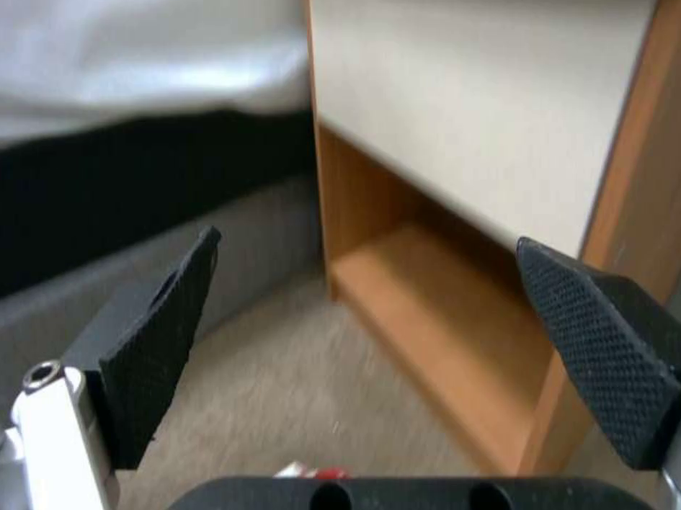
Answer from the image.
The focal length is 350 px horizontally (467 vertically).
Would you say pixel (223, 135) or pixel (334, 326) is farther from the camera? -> pixel (334, 326)
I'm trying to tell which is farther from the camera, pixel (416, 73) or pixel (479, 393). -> pixel (479, 393)
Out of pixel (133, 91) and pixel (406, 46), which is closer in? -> pixel (406, 46)
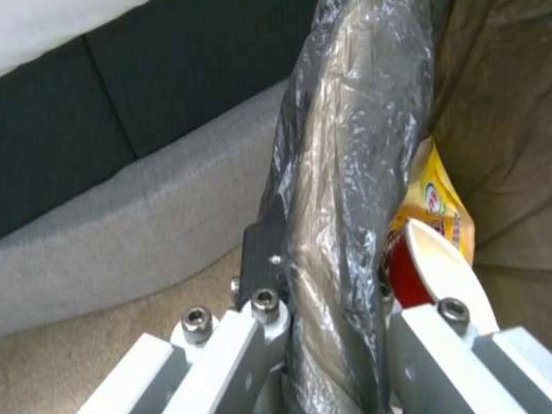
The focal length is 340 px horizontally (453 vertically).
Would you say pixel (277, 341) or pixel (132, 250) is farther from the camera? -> pixel (132, 250)
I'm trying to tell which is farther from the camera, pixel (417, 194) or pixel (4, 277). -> pixel (4, 277)
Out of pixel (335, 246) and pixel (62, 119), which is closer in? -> pixel (335, 246)
